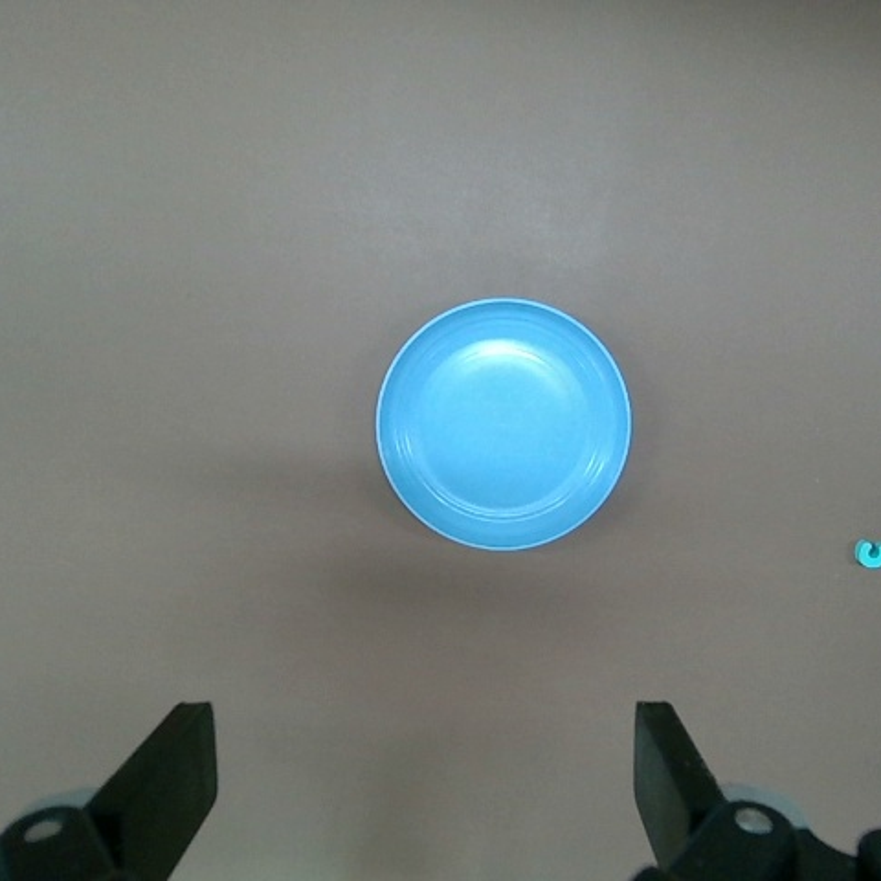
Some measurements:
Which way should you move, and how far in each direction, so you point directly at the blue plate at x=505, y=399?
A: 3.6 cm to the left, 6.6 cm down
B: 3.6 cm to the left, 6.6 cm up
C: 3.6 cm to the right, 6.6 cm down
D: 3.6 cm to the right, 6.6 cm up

D

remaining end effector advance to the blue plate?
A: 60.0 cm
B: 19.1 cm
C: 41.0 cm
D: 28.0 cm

C

